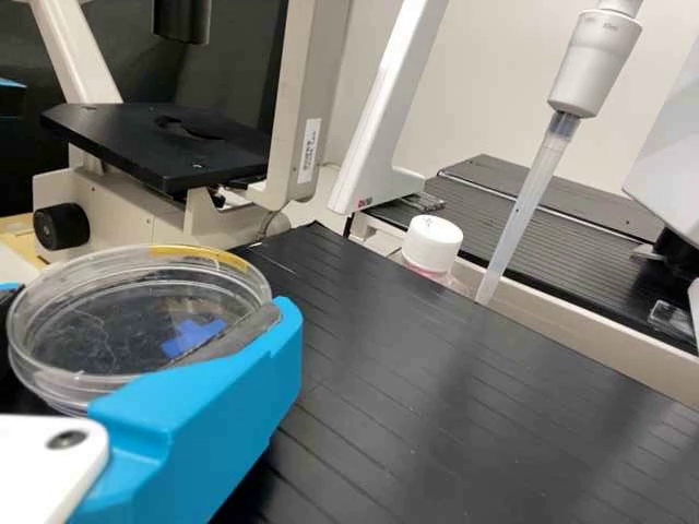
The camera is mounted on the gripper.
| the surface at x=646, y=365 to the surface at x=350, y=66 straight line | 102cm |
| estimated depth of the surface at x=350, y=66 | 118cm |
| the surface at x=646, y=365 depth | 34cm |
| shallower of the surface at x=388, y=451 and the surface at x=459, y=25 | the surface at x=388, y=451 |
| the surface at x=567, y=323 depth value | 36cm |
